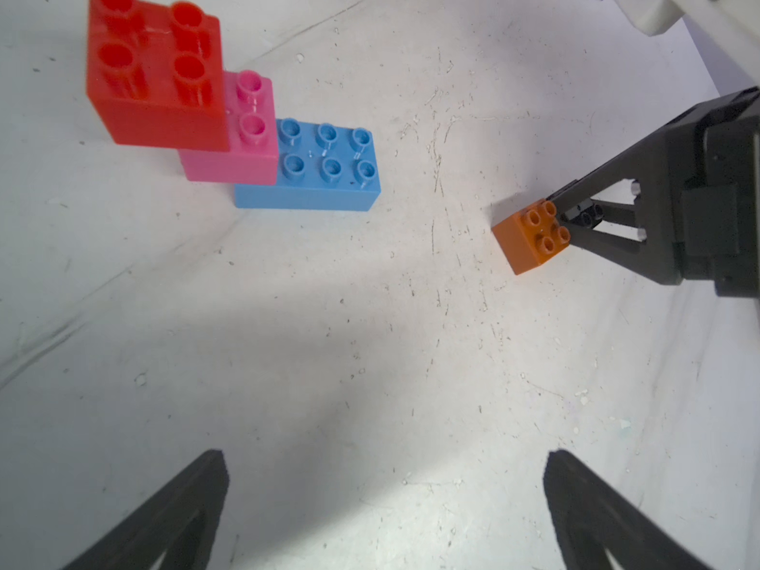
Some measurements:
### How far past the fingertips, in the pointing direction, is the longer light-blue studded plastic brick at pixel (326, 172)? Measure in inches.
3.2 in

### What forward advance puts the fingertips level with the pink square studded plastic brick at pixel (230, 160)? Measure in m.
0.057 m

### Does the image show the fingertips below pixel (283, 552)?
Nope

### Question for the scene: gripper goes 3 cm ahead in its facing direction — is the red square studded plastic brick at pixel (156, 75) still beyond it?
Yep

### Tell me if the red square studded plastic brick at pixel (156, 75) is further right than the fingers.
Nope

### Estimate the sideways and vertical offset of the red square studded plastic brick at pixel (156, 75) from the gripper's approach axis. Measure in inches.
Left 2.5 in / up 3.8 in

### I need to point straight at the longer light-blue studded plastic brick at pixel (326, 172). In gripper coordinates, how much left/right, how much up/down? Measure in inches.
Left 1.1 in / up 2.6 in

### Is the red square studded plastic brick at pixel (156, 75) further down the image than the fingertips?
Nope

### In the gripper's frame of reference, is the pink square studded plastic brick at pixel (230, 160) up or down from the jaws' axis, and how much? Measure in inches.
Up 2.9 in

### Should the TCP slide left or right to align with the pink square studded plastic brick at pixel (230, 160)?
Left

